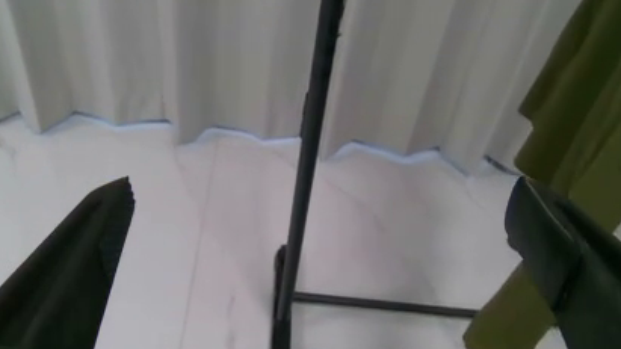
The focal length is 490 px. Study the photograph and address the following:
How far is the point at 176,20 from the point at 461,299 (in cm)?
92.4

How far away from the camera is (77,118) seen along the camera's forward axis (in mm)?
1380

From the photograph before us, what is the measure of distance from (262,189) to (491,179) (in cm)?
67.5

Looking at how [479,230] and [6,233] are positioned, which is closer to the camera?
[6,233]

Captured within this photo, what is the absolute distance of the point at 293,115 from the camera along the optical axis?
138.6 cm

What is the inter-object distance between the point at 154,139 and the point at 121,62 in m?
0.22

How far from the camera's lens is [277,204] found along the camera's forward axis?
1.24 meters

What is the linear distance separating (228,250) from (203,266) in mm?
74

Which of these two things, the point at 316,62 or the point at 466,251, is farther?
the point at 466,251

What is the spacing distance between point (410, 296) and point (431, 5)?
0.69 m

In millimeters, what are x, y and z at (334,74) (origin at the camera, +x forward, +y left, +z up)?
(1289, -62, 253)

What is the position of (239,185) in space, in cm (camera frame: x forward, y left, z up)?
(127.7, 18.4, -3.0)

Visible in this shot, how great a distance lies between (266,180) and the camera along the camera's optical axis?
1311mm

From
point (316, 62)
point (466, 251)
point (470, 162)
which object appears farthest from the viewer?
point (470, 162)

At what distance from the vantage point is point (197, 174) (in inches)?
50.39

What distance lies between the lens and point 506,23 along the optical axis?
48.33 inches

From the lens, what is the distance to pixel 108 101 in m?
1.34

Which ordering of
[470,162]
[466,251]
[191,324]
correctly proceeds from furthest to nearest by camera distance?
1. [470,162]
2. [466,251]
3. [191,324]

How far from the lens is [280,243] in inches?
44.71

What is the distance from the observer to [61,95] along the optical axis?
1.32m

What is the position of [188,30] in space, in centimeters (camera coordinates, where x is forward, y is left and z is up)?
(121.7, 30.0, 35.1)

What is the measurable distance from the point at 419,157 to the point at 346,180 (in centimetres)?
26.4

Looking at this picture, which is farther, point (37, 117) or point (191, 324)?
point (37, 117)
